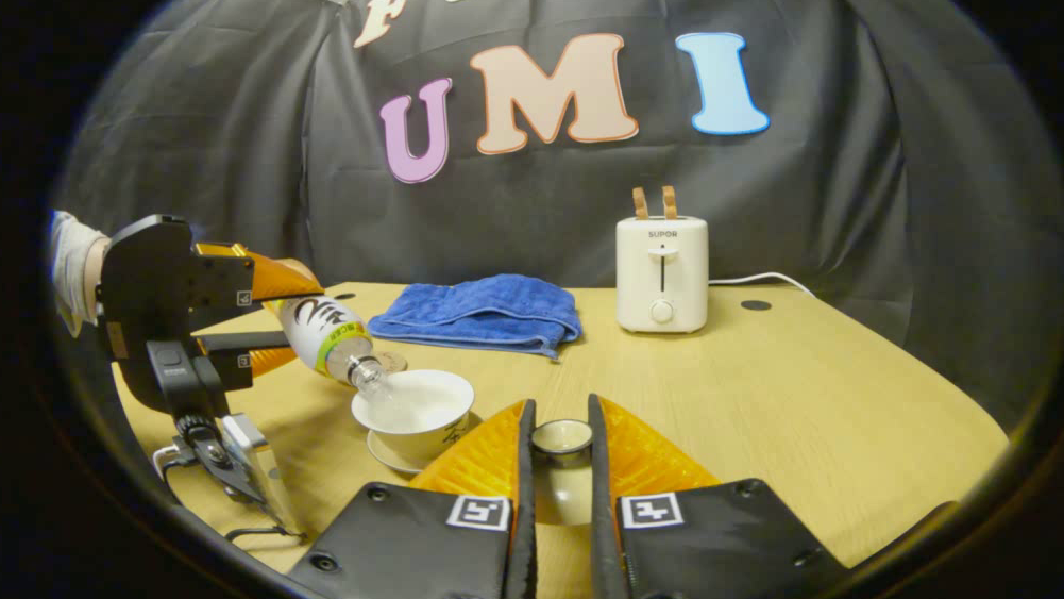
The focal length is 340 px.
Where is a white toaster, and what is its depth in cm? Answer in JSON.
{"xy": [660, 243], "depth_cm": 42.0}
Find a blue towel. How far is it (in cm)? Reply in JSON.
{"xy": [504, 312], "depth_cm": 45.8}
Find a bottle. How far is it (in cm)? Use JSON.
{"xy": [324, 328], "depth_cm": 19.1}
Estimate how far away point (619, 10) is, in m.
0.614
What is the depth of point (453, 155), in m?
0.804
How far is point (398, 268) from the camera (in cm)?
90.5
